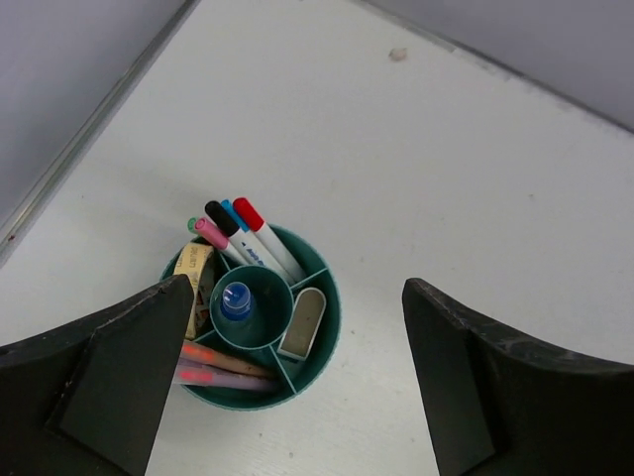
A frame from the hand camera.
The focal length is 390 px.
Q: distance between the surface at column 157, row 114 and the surface at column 212, row 391 in mm? 317 mm.
From the camera, how far is the surface at column 212, row 391 in mm? 302 mm.
Need depth of the surface at column 424, row 231 from the camera. Answer in mm. 467 mm.
Checking: how far is the surface at column 103, row 71 from my camera right now in mm? 451 mm.
Of the surface at column 477, row 29 and the surface at column 50, row 304, which sits deeper in the scene? The surface at column 477, row 29.
Identify whichever of the surface at column 339, row 300 and the surface at column 157, row 114 lies farther from the camera. The surface at column 157, row 114.
Measure how far the surface at column 339, row 300 and the surface at column 424, row 231 are from each other. Answer in mm. 193 mm.
